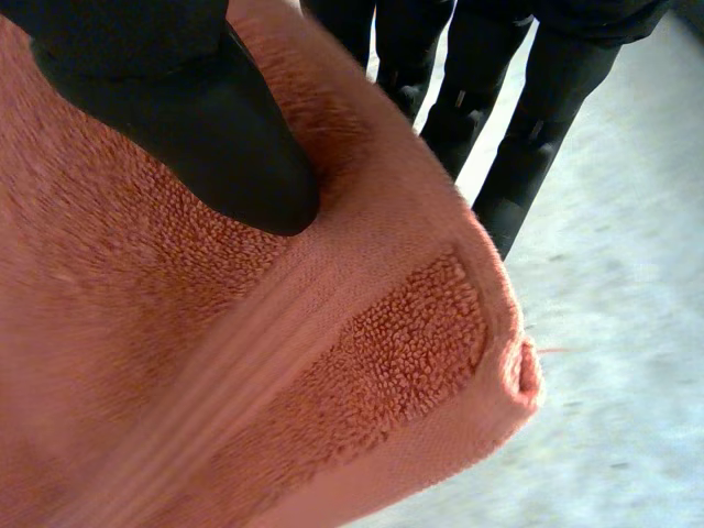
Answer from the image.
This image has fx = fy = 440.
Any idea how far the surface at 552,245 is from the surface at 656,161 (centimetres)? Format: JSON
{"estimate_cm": 37}
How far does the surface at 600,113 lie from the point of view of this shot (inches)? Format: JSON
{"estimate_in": 35}
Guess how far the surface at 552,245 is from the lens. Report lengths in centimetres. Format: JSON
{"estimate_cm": 72}
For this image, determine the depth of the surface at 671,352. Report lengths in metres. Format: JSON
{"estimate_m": 0.72}
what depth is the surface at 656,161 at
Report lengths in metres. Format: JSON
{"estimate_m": 0.88}
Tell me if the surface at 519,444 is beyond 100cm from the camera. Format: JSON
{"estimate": false}
